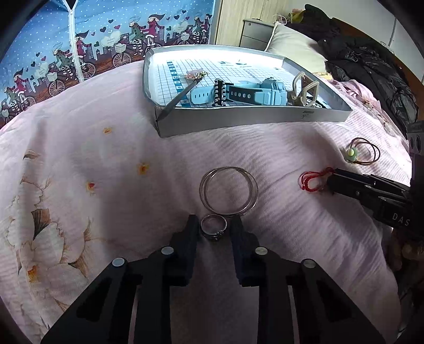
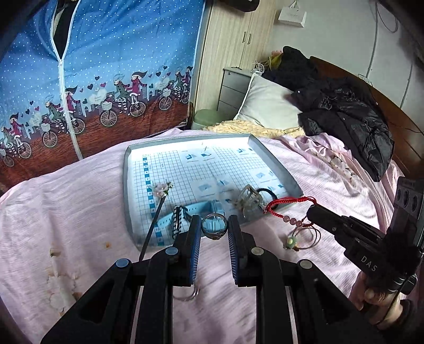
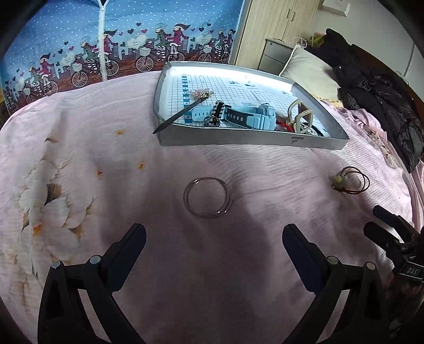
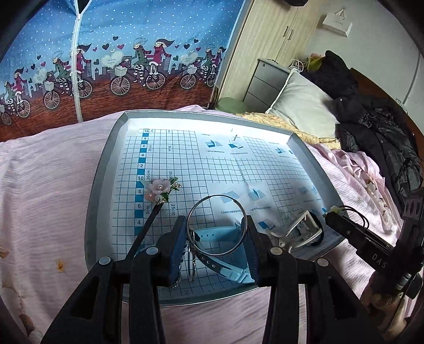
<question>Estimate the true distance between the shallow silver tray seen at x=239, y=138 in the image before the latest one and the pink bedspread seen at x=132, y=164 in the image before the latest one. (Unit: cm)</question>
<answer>12.6 cm</answer>
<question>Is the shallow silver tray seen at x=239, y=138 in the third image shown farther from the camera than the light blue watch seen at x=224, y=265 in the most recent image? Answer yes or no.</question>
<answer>yes</answer>
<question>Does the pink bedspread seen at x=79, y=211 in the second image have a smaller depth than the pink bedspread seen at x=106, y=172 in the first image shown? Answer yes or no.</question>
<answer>no</answer>
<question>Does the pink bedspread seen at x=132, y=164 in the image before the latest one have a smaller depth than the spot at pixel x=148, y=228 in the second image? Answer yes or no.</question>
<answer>yes</answer>
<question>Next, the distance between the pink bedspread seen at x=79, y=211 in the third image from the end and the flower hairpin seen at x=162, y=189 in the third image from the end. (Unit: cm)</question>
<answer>18.2 cm</answer>
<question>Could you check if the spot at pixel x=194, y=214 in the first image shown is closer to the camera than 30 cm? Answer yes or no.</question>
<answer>yes</answer>
